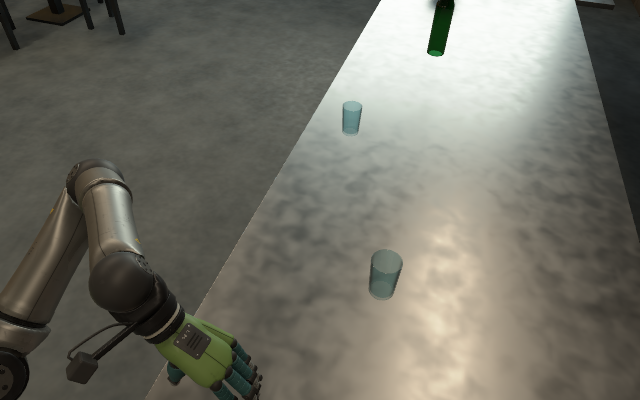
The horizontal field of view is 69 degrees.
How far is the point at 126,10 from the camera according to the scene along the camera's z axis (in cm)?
501.2

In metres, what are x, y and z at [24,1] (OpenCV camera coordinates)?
(-3.266, -2.194, 5.111)

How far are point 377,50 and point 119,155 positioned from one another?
2.030 metres

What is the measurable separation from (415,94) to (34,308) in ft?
4.624

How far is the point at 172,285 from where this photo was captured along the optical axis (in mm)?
2399

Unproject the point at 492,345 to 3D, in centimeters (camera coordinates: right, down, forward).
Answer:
(36.8, 31.0, 98.6)

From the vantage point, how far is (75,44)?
14.376 feet

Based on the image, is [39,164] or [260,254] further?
[39,164]

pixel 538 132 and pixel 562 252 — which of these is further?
pixel 538 132

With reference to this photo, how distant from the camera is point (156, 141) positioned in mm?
3303

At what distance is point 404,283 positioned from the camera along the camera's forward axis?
109.9cm

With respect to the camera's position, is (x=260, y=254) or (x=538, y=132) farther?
(x=538, y=132)

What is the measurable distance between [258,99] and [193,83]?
616 millimetres

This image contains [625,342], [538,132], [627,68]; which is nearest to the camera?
[625,342]

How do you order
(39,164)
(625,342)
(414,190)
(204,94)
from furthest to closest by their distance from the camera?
(204,94)
(39,164)
(414,190)
(625,342)

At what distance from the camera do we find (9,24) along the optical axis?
4.127 metres

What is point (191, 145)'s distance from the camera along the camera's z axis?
328.0 centimetres

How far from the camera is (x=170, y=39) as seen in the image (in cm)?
452.1

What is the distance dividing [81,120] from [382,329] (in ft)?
10.641

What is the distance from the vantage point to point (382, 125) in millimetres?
1585

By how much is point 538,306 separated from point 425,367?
0.324 meters

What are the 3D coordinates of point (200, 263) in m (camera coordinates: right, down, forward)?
(-0.649, 0.345, 2.510)

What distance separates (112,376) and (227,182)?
135.1 centimetres
